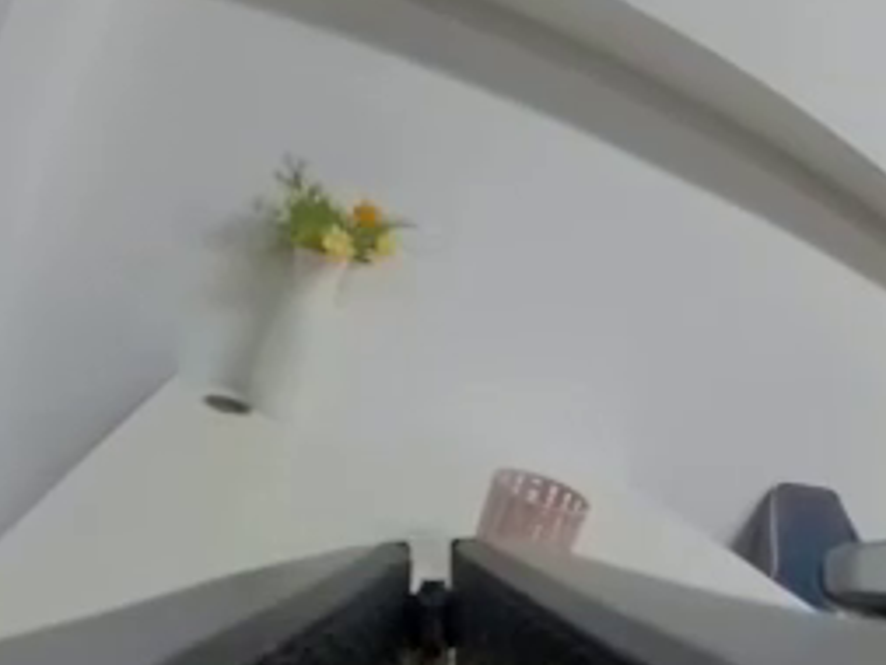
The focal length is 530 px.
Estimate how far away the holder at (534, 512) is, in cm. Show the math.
Actual span ≈ 7.9 cm
Edge pixels: (484, 499), (583, 524)
Span in the image = √((583 − 484)² + (524 − 499)²) = 102 px
Depth = focal length × actual span / span in the image = 530 × 7.9 / 102 = 41.0 cm
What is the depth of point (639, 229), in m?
0.877
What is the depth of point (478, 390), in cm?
84.2
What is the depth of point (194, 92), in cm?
73.5
